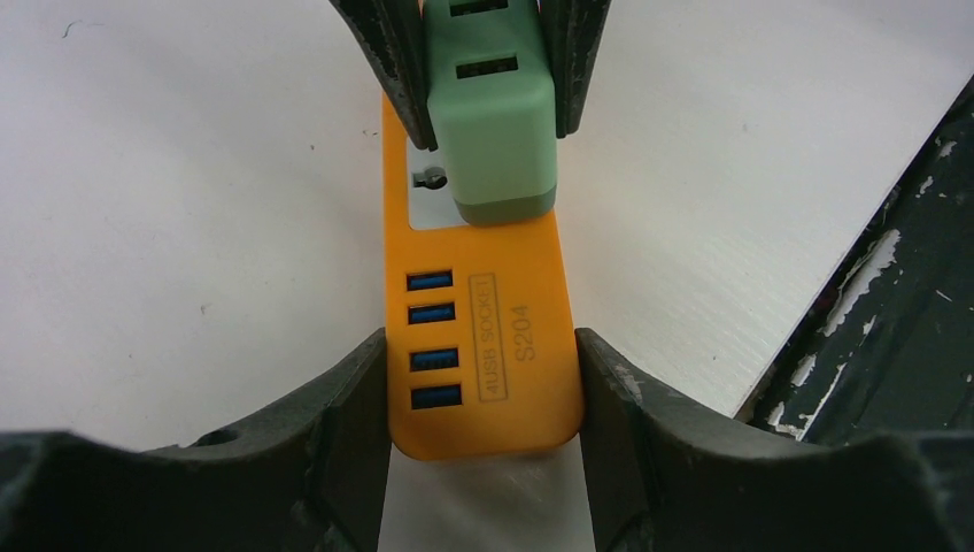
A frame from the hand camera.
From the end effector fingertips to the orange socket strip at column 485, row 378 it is 1 inch.
